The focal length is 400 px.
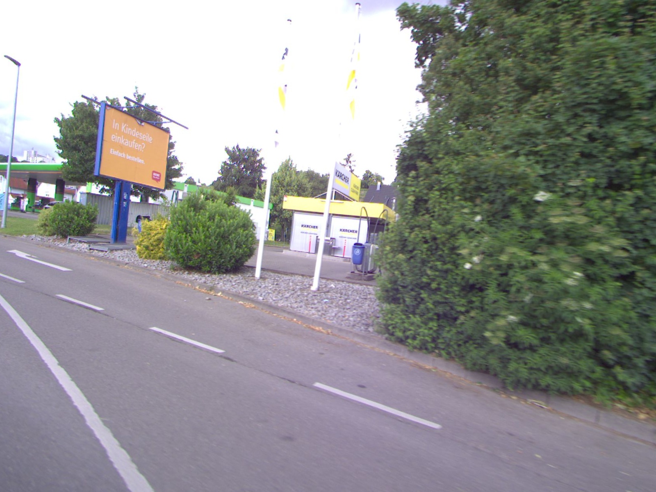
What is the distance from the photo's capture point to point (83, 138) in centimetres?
2243

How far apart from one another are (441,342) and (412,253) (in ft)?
4.68

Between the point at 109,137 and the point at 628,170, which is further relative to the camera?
the point at 109,137

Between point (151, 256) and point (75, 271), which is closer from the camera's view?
point (75, 271)

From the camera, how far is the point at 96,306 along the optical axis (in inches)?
289

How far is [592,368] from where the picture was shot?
4.43m

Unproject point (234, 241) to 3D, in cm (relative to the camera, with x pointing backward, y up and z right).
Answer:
(-1185, 12, -273)

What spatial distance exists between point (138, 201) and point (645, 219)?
119 feet

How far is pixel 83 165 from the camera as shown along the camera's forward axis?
899 inches

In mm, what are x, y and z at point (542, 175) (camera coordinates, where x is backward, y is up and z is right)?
(-4649, 776, 2458)

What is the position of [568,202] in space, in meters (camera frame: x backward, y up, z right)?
(-4.57, 0.47, 2.71)

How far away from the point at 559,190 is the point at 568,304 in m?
1.30

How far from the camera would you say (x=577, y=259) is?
14.4 ft

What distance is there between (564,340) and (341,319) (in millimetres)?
4237

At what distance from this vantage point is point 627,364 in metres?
4.49

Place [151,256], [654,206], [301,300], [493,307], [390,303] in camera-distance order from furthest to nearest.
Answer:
[151,256] > [301,300] > [390,303] > [493,307] > [654,206]

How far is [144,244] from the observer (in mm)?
13792

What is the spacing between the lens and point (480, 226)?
530 cm

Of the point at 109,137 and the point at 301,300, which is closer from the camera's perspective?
the point at 301,300

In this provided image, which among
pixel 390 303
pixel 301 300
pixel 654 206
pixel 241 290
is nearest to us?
pixel 654 206

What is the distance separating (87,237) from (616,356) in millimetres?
19500

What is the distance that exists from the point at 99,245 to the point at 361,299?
1100cm

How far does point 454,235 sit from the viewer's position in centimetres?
551
